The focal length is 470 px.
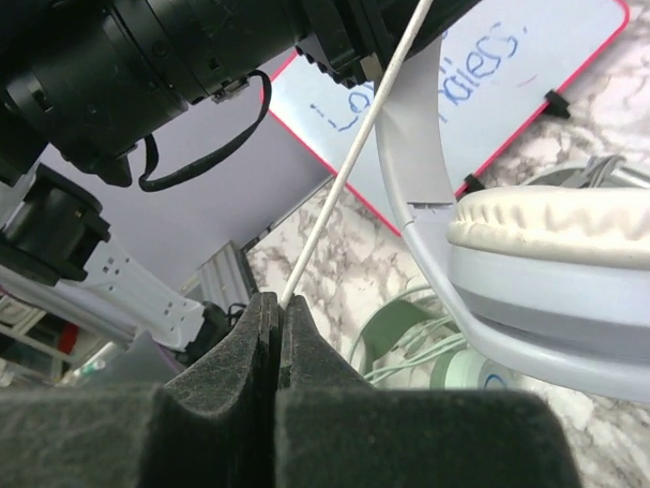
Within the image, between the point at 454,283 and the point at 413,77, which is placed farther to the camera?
the point at 413,77

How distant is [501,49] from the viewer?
630mm

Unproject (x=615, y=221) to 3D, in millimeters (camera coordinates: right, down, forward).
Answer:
(57, -4, 93)

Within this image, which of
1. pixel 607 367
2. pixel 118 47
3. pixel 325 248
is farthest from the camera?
pixel 325 248

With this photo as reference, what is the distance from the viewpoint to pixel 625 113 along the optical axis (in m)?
0.585

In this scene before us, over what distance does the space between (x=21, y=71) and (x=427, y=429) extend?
0.179 metres

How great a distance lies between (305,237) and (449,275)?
0.668m

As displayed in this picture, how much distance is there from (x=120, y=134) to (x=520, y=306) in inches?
5.97

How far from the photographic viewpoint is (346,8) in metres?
0.170

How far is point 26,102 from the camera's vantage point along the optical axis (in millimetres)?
156

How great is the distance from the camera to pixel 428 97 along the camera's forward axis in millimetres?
195

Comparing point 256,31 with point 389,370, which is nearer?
point 256,31

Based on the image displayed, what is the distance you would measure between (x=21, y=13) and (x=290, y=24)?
0.295 feet

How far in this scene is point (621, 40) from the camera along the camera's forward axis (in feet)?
2.137

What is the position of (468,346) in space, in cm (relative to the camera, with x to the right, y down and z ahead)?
(13.6, 9.8, 45.0)

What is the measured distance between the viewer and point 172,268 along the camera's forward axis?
3.040 ft

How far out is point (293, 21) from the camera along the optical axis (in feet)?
0.565

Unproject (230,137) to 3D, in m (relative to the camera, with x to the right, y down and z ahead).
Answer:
(-0.167, -0.187, 0.813)

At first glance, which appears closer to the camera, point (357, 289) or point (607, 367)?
point (607, 367)

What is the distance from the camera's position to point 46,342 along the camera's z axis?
2.546 metres

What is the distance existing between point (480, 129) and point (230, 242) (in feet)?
1.709

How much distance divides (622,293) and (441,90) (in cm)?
59.2

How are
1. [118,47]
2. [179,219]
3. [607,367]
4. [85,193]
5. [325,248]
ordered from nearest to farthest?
1. [607,367]
2. [118,47]
3. [85,193]
4. [325,248]
5. [179,219]
